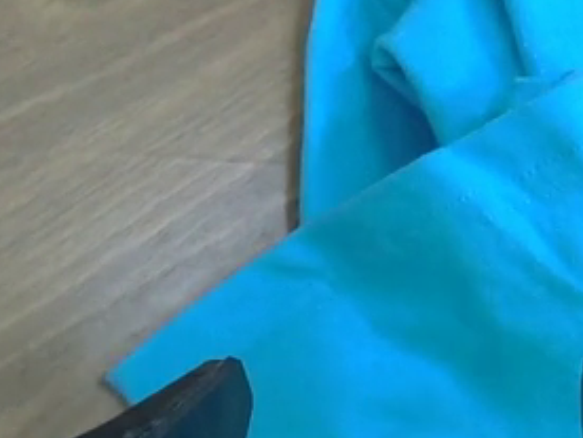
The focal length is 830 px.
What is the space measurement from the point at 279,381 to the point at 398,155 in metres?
0.067

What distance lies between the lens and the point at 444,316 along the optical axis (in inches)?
7.42

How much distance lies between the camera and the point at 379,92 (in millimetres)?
223

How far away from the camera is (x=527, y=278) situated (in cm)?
17.7

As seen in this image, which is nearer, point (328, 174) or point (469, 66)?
point (469, 66)

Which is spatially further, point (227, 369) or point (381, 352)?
point (381, 352)

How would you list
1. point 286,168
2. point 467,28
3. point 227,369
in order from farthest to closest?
point 286,168 > point 467,28 > point 227,369

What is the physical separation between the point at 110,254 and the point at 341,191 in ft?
0.191

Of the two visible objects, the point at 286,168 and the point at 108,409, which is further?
the point at 286,168

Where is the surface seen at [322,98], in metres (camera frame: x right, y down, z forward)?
(0.009, -0.031, 0.222)

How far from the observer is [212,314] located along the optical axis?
20.1cm

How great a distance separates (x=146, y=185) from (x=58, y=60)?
3.5cm

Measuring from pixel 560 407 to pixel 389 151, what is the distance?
3.16 inches

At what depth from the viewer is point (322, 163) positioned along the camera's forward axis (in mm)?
218

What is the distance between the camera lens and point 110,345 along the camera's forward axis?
0.198m

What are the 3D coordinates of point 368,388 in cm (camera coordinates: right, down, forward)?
(1.8, 4.0, 19.4)

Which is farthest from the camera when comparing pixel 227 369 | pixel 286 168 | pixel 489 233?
pixel 286 168

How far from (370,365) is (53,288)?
74mm

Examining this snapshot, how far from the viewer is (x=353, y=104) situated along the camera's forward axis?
0.729 feet

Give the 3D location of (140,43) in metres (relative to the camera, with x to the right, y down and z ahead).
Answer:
(-0.036, -0.043, 0.218)

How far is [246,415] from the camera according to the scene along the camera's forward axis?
0.509ft

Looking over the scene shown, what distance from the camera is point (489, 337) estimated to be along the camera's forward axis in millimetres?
185

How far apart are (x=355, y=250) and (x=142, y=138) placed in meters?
0.060
